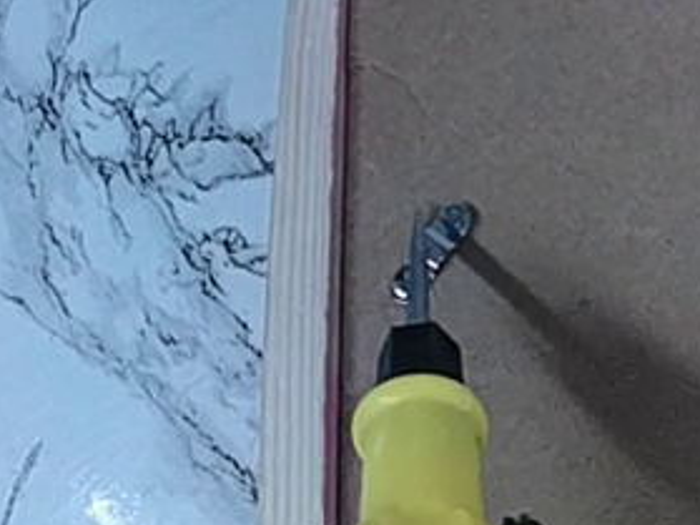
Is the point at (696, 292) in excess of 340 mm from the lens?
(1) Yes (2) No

2

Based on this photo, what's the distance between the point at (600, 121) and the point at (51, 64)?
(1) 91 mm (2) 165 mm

2

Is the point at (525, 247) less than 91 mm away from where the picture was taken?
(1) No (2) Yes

1

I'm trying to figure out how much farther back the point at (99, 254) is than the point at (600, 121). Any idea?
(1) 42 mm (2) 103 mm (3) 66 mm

1

